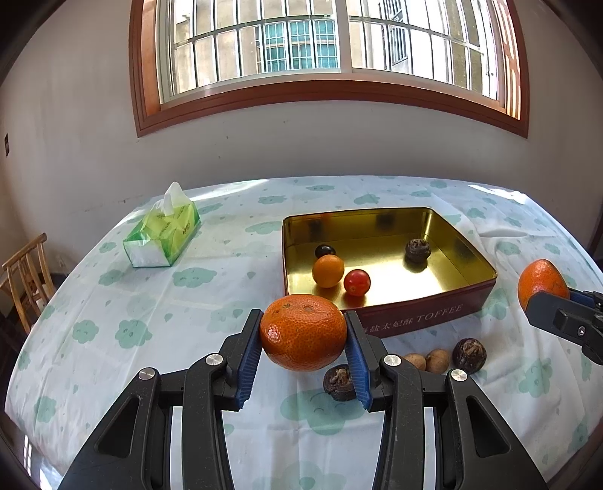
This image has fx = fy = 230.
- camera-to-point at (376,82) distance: 20 inches
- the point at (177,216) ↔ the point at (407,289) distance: 14 inches
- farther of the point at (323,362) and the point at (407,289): the point at (407,289)
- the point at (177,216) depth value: 14 inches
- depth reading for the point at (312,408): 6 inches
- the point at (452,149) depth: 24 inches
